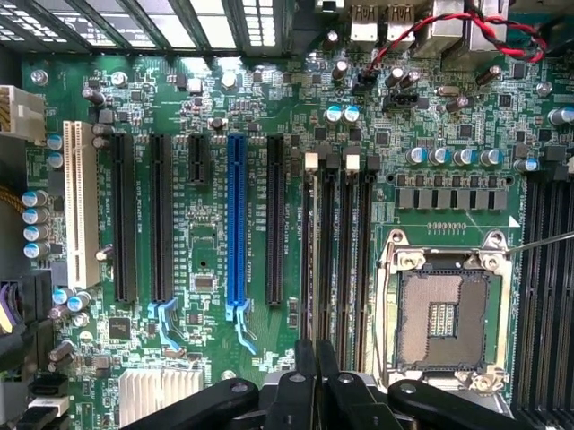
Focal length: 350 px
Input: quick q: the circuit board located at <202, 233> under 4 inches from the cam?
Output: no
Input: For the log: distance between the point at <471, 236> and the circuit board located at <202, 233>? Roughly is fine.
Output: 6 inches
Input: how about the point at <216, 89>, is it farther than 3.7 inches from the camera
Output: yes
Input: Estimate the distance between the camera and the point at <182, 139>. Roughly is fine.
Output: 8 inches
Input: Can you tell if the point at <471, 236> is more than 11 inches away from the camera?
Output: no
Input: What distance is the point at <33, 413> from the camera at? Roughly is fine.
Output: 7 inches
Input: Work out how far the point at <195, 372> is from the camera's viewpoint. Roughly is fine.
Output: 8 inches
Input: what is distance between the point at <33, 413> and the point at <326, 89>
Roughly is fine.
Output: 9 inches
